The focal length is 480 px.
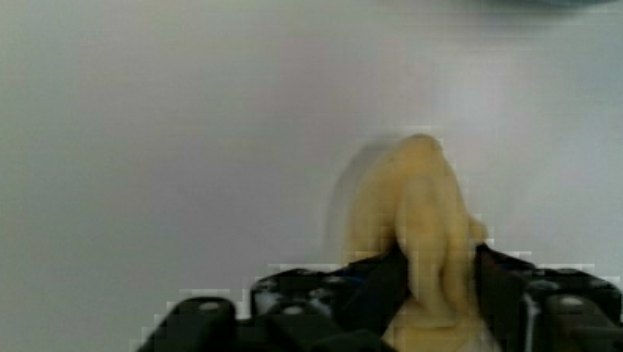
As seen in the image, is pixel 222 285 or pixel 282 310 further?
pixel 222 285

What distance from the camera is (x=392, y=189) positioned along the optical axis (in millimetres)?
158

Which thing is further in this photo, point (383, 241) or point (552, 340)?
point (383, 241)

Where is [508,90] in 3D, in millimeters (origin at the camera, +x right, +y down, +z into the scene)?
(68, -29, 165)

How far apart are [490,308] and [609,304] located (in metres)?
0.035

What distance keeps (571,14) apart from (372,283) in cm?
11.6

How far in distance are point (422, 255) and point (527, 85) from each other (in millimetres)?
69

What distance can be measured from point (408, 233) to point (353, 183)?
0.027m

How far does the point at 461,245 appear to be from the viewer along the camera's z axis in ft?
0.513

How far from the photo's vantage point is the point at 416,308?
0.520 feet

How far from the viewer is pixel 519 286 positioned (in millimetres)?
128

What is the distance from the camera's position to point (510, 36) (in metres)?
0.164

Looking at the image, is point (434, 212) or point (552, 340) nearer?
point (552, 340)

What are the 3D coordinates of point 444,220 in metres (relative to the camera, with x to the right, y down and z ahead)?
(0.043, 0.014, 0.156)

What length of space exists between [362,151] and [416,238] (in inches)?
1.38

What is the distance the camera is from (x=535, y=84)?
16.4cm

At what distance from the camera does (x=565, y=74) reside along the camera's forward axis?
0.164 metres

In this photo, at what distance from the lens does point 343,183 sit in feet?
0.553

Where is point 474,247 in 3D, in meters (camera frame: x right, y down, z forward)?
(0.054, 0.024, 0.159)

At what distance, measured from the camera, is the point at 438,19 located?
16.5 cm

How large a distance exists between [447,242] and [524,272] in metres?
0.027
